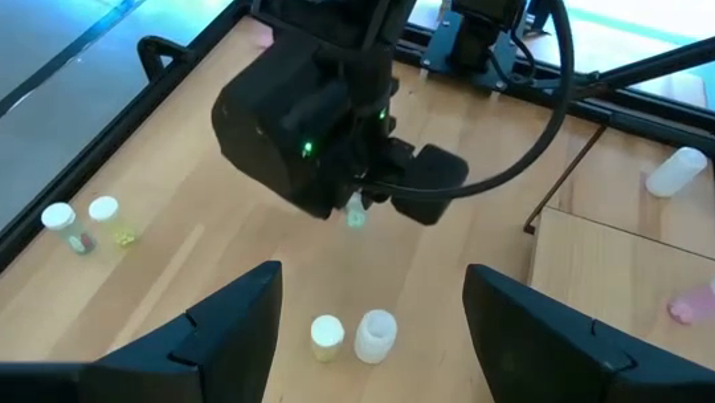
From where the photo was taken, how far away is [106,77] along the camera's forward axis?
183.5 cm

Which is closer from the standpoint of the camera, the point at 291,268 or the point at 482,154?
the point at 291,268

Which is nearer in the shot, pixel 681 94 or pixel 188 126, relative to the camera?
pixel 188 126

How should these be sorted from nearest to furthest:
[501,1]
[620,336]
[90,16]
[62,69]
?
[620,336] → [501,1] → [62,69] → [90,16]

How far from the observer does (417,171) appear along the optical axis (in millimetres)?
333

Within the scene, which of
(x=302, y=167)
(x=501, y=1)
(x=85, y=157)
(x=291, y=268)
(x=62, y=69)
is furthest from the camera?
(x=62, y=69)

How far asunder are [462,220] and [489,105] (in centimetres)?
20.7

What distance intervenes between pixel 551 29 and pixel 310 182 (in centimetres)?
64.8

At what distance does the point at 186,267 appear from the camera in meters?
0.442

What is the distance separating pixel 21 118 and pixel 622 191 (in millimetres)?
2054

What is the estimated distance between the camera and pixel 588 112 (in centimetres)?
61.8

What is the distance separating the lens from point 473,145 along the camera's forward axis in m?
0.576

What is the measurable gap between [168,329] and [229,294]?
16mm

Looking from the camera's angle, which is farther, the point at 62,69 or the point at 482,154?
the point at 62,69

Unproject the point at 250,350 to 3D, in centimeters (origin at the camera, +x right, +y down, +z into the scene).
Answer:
(-2.0, 2.8, 7.9)

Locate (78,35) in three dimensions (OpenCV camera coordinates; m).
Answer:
(-1.330, -0.793, 1.975)

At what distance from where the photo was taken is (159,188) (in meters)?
0.493

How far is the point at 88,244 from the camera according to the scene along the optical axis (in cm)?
43.4

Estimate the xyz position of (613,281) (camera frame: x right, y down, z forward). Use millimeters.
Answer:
(251, 79, 428)

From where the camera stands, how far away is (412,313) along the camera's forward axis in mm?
437

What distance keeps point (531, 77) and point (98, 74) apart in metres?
1.886

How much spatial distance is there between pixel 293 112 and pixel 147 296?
30.1 centimetres

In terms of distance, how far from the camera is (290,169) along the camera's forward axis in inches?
9.36
